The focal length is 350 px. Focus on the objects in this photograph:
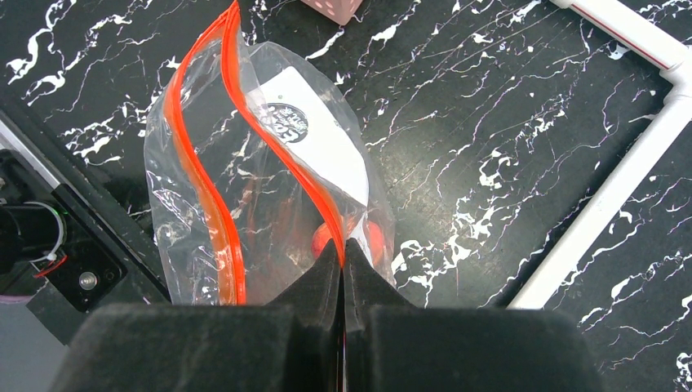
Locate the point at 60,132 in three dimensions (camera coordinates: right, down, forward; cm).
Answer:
(-32.5, -7.6, 39.8)

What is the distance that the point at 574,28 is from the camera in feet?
1.23

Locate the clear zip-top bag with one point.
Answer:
[269, 196]

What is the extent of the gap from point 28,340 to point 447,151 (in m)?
0.52

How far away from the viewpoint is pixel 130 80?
0.39 metres

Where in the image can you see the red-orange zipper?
(322, 204)

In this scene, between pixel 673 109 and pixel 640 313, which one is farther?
pixel 640 313

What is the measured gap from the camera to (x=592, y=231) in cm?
35.1

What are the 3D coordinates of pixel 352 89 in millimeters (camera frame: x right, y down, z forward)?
(7, -120, 384)

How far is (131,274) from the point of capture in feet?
1.31

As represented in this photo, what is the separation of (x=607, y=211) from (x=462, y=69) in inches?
8.09

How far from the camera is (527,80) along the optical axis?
377 millimetres

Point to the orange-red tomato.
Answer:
(322, 241)

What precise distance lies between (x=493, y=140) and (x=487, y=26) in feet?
0.40

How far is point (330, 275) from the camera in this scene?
10.2 centimetres

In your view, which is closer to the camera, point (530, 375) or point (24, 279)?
point (530, 375)

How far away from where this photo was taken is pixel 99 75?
1.295ft

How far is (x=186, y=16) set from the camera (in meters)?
0.39

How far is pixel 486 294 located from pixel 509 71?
0.24 m

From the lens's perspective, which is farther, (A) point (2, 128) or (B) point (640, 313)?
(A) point (2, 128)
